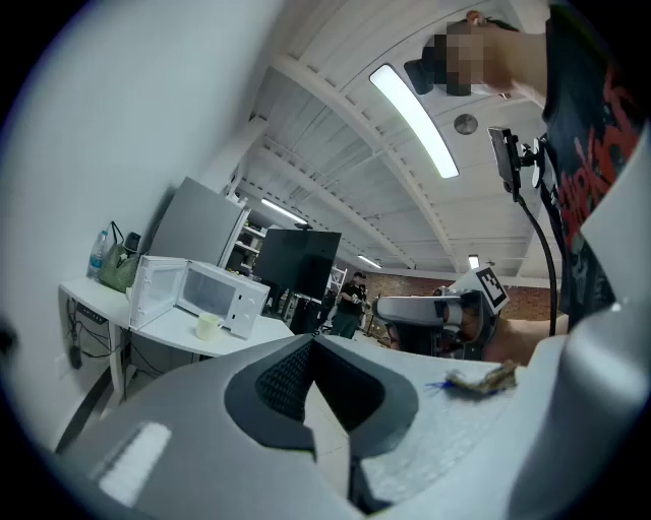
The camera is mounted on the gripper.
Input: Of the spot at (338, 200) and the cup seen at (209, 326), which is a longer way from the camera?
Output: the spot at (338, 200)
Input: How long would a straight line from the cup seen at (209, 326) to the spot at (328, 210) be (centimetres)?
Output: 359.6 centimetres
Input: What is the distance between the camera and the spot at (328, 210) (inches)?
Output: 147.4 inches
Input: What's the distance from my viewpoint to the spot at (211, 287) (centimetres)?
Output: 83.2 centimetres
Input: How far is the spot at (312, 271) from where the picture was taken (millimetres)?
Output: 1567 millimetres
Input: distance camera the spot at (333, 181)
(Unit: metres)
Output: 2.436 metres
